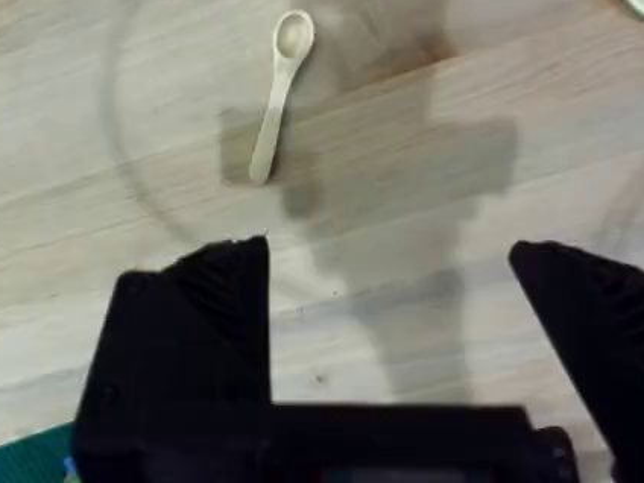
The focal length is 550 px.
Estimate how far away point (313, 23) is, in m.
0.339
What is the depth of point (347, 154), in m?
0.363
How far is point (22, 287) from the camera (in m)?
0.413
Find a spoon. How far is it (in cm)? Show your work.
Position in the image: (295, 26)
Edge pixels: (249, 171), (302, 11)
Size in pixels = sqrt((302 - 249)**2 + (171 - 11)**2) = 169 px
Physical size ~ 10.6 cm
Depth = focal length * physical size / size in pixels = 550 * 10.6 / 169 = 34.5 cm
